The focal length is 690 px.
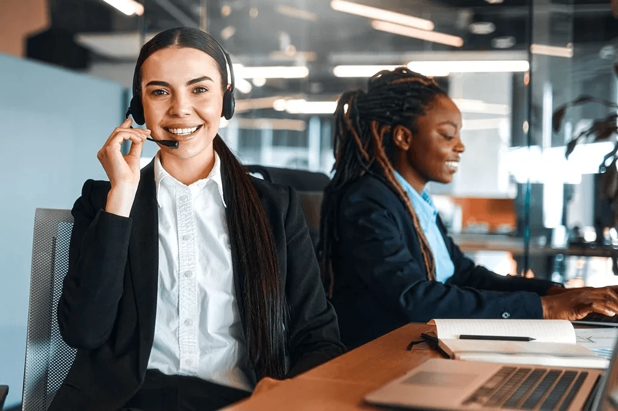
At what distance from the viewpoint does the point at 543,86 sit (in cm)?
390

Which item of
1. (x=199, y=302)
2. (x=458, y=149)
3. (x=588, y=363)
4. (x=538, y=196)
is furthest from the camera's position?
(x=538, y=196)

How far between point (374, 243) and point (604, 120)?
213 centimetres

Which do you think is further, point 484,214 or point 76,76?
point 484,214

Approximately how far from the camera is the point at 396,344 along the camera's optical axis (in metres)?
1.26

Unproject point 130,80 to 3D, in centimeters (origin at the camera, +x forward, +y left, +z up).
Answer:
(361, 93, 66)

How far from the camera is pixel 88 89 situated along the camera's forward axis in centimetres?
331

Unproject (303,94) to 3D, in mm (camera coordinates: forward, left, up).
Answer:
(4445, 33, 717)

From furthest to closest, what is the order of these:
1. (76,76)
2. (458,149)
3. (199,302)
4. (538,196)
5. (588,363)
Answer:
(538,196) → (76,76) → (458,149) → (199,302) → (588,363)

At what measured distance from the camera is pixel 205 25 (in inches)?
168

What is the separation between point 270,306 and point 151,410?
298 mm

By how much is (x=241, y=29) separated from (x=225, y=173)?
309 centimetres

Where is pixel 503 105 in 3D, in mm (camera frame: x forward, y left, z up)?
(4023, -1134, 586)

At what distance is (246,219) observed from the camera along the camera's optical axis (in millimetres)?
1431

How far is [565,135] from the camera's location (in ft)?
12.6

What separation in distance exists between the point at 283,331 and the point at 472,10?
10.8ft

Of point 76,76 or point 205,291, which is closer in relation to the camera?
point 205,291

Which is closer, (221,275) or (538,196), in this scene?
(221,275)

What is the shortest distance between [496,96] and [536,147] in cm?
39

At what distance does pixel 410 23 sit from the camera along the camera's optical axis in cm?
434

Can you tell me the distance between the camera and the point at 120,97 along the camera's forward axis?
3.53m

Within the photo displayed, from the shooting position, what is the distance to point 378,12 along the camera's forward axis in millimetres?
4418

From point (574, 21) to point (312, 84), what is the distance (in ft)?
5.25
